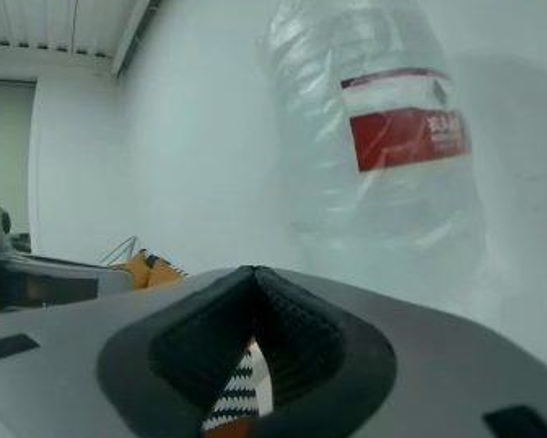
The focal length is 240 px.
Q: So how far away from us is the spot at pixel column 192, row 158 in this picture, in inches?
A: It's 39.8 inches away.
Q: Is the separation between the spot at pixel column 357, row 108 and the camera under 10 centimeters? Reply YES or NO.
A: NO
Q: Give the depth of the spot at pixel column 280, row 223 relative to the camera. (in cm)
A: The depth is 68.3 centimeters.
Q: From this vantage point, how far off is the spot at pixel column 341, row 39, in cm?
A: 20.9 centimeters.
